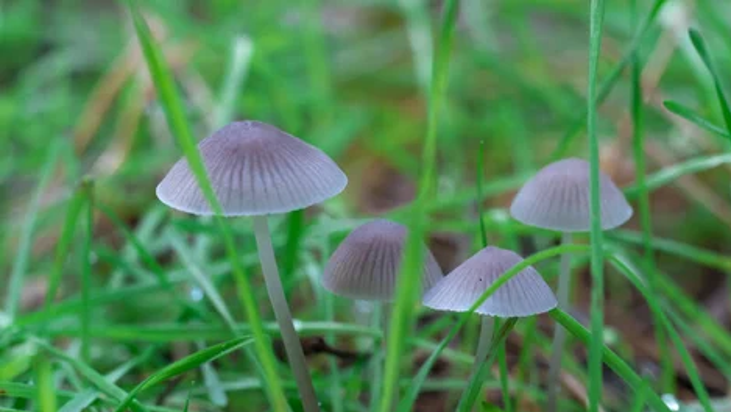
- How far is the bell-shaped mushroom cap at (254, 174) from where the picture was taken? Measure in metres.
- About 0.180 metres.
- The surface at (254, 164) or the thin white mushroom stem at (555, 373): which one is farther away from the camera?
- The thin white mushroom stem at (555, 373).
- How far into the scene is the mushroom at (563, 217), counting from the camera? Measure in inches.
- About 8.1 inches.
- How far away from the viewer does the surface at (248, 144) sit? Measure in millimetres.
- About 183 millimetres.
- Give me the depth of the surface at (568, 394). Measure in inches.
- About 9.9 inches.
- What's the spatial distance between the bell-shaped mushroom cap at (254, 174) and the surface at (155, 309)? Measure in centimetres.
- About 10.2 centimetres.
